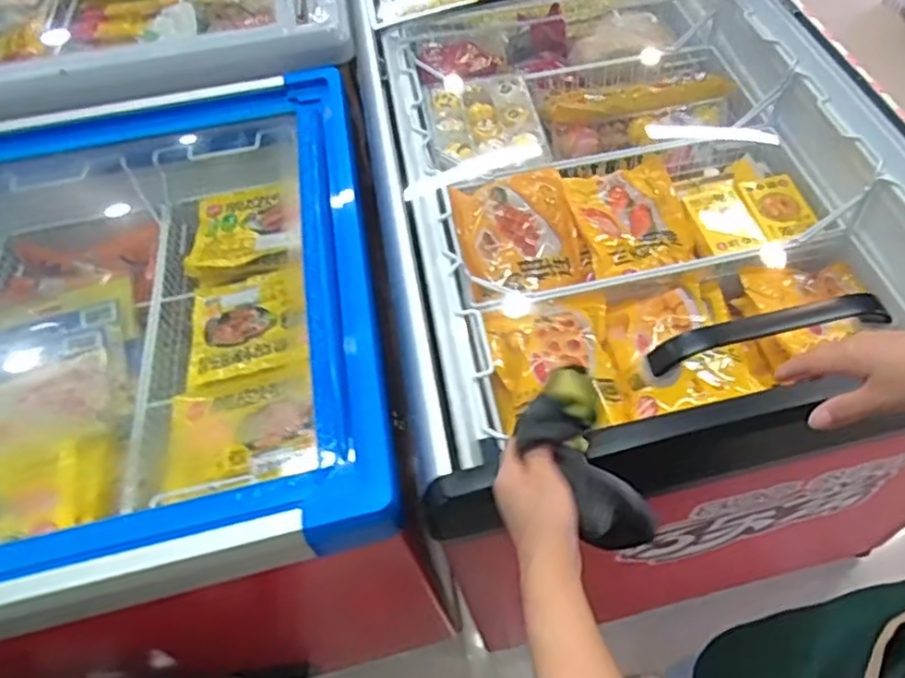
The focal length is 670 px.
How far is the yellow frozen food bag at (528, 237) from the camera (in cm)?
111.6
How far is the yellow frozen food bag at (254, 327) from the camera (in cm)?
99.9
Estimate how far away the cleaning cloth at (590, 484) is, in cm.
60.9
